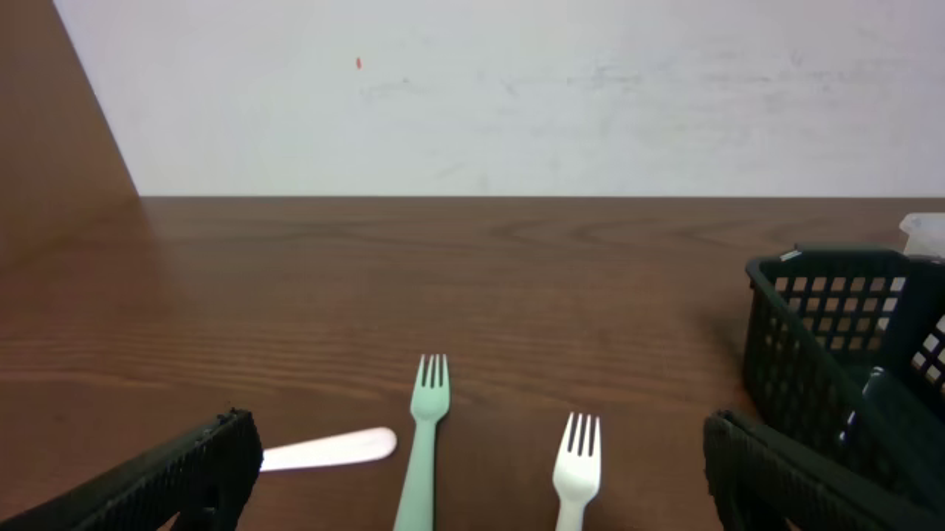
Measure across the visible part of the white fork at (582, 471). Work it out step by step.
Actual size ≈ 2.8 cm
Edges: (552, 471), (601, 471)
Size in pixels = 601 - 552 = 49 px
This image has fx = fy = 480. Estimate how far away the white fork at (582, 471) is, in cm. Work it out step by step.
Depth = focal length · actual size / size in pixels = 480 · 2.8 / 49 = 27.4 cm
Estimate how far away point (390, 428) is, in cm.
30.8
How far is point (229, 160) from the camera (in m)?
0.62
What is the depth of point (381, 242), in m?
0.52
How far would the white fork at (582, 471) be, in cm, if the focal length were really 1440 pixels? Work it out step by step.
Depth = focal length · actual size / size in pixels = 1440 · 2.8 / 49 = 82.3 cm
